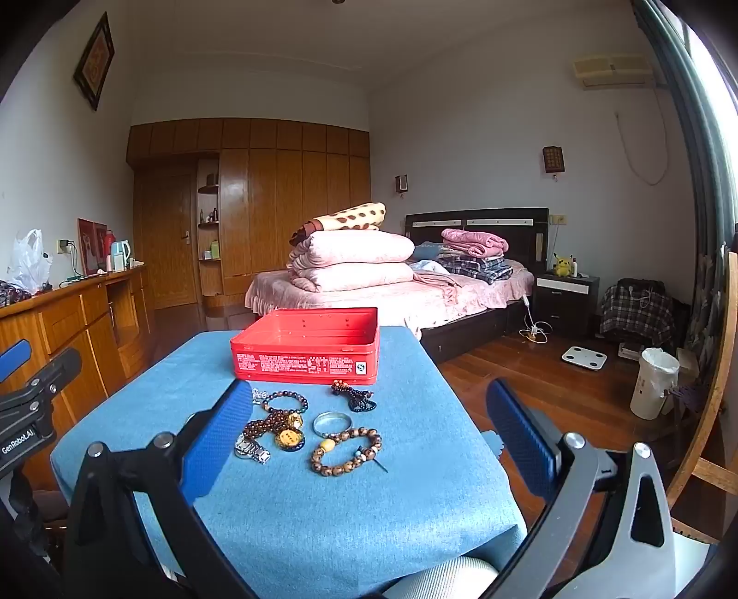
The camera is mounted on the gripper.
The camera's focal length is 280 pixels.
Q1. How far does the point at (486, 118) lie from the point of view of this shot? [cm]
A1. 237.0 cm

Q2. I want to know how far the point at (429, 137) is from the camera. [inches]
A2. 121.0 in

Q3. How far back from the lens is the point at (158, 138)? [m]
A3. 2.389 m

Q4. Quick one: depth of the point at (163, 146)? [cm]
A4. 246.2 cm

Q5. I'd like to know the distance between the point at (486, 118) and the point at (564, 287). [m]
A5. 1.958 m

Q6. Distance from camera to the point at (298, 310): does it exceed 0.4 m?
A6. yes

